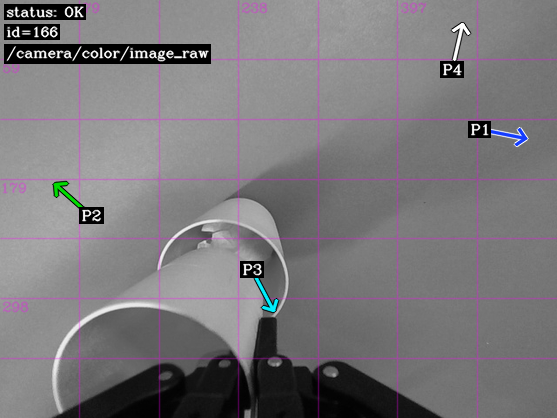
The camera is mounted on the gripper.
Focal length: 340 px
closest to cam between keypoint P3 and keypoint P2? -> Keypoint P3
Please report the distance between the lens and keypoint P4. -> 21.7cm
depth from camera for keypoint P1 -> 23.8cm
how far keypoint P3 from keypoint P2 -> 19.0cm
